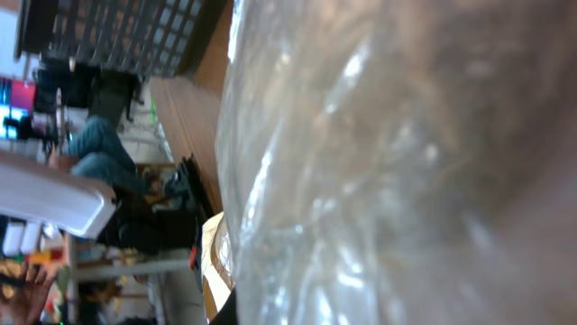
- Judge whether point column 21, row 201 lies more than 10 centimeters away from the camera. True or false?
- true
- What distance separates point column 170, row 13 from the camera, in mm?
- approx. 518 millimeters
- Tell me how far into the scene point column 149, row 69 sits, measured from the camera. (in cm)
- approx. 55.7 centimeters
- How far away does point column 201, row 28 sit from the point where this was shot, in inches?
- approx. 22.4 inches
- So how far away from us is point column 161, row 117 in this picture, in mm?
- approx. 726 millimeters
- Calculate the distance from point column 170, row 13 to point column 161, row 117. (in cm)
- approx. 27.9 centimeters
